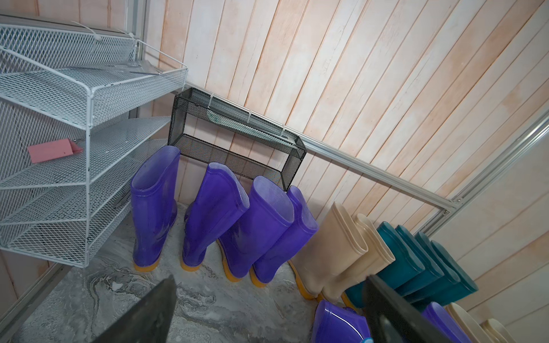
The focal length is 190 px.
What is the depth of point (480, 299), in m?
0.644
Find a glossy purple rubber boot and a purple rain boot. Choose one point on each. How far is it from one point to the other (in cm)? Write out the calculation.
Glossy purple rubber boot: at (153, 181), depth ~ 34.7 cm
Purple rain boot: at (222, 201), depth ~ 46.0 cm
Offset across the image ~ 10.8 cm
Depth offset = 46.0 - 34.7 = 11.3 cm
Distance = sqrt(offset across the image**2 + depth offset**2) = sqrt(10.8**2 + 11.3**2) = 15.6 cm
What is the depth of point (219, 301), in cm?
49.1
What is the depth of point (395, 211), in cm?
79.9
